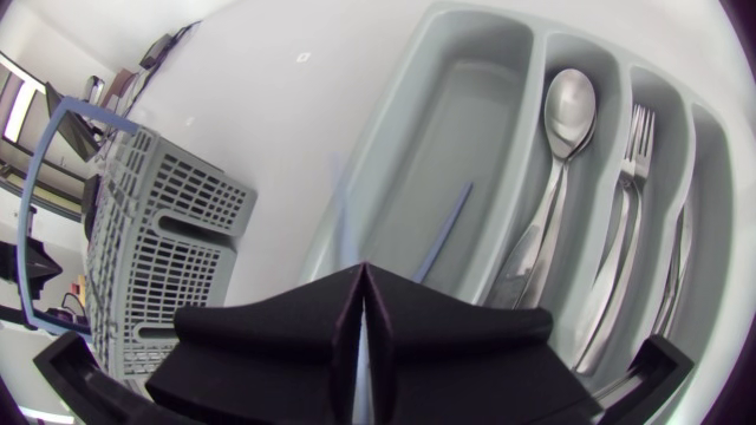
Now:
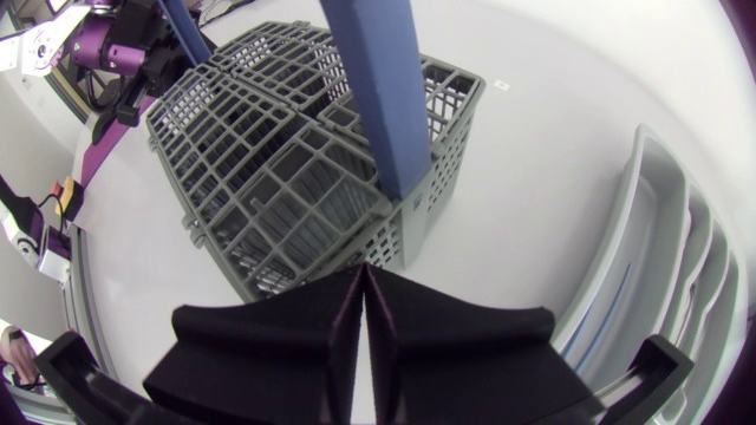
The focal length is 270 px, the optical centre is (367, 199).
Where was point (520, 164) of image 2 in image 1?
[306, 133]
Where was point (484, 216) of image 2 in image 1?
[273, 199]
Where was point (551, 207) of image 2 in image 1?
[335, 162]
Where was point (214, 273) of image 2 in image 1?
hidden
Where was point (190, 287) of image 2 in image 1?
hidden
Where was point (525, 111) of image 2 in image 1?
[320, 72]
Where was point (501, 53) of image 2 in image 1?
[314, 21]
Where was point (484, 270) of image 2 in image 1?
[275, 248]
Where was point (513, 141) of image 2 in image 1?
[302, 112]
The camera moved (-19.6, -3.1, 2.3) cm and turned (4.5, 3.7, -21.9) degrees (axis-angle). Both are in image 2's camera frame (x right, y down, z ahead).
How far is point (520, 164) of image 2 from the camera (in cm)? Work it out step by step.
In image 1: (306, 133)
Lens distortion: too large to triangulate
Depth ~ 22.6 cm
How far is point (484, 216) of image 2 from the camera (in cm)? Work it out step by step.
In image 1: (273, 199)
Lens distortion: too large to triangulate
Depth ~ 20.9 cm
